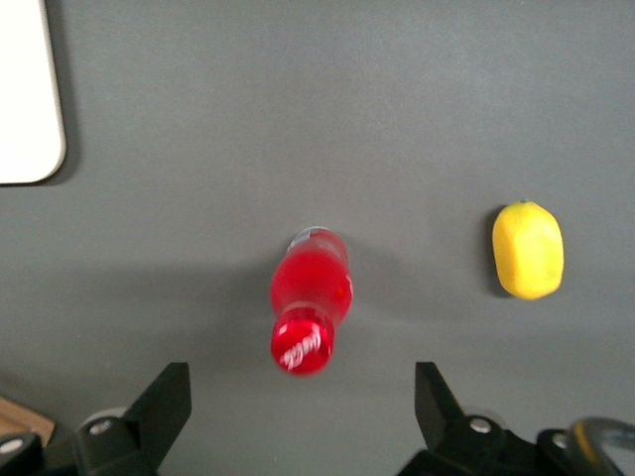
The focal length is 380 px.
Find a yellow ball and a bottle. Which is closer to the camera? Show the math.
Yellow ball: pixel (528, 250), depth ~ 29.7 cm
Bottle: pixel (310, 293), depth ~ 19.5 cm
Comparison: 19.5 < 29.7
Closer to the camera: bottle
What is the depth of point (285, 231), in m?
0.342
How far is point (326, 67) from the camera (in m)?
0.318
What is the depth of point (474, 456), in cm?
8.3
